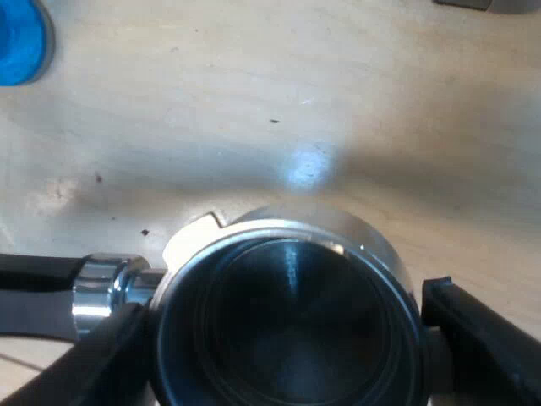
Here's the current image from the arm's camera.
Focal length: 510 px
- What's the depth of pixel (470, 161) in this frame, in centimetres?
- Approx. 24.4cm.
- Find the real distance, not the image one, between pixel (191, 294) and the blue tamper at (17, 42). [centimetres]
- Approx. 20.9cm.
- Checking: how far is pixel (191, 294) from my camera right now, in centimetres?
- Approx. 11.7cm.
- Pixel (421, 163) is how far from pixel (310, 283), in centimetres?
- Approx. 14.1cm.
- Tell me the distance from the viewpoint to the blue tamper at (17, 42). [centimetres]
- Approx. 26.1cm.
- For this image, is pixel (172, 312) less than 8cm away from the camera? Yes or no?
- No.
